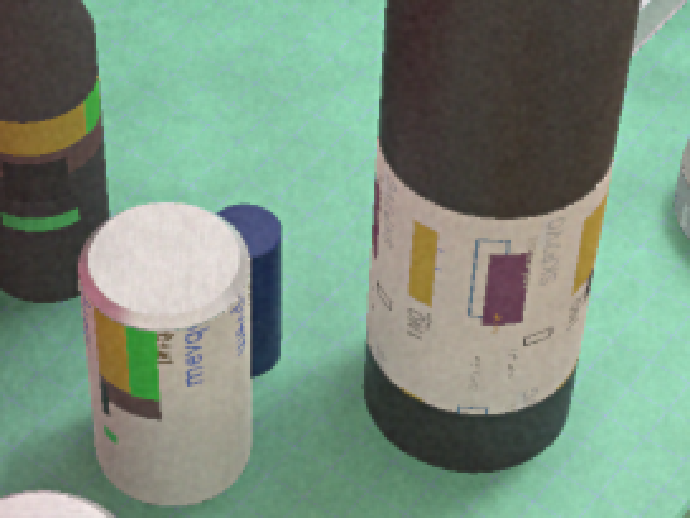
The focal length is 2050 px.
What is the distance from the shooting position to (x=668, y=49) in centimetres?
105.1

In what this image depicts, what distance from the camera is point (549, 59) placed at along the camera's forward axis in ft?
2.297

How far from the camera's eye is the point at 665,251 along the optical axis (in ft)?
3.148

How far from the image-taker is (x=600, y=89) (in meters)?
0.725

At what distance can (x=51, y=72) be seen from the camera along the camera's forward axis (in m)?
0.825

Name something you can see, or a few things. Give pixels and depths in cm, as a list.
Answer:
- bottle (496, 137): 72.6 cm
